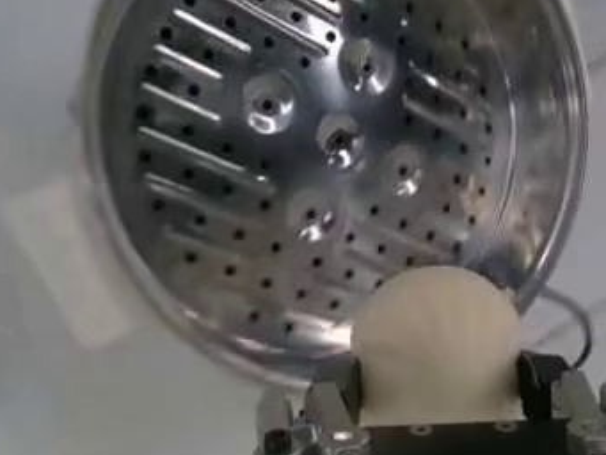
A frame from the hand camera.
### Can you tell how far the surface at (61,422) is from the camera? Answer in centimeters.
Roughly 51 cm

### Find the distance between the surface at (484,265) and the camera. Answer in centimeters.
Roughly 40 cm

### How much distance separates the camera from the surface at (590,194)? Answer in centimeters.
Roughly 64 cm

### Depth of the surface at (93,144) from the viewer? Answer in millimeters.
Roughly 305 mm

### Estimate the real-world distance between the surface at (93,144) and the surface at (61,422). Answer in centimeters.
Roughly 30 cm

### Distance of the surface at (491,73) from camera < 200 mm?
No

